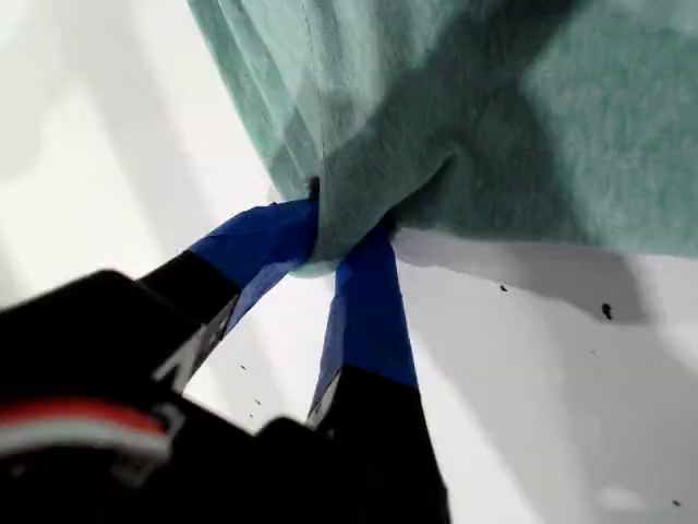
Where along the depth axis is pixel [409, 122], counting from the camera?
0.137 m.

